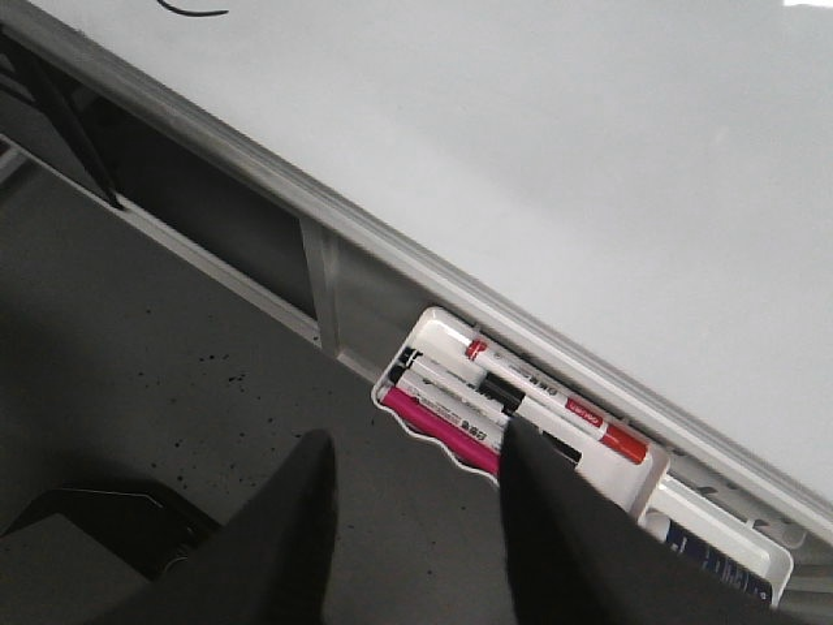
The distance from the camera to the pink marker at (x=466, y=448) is 0.445m.
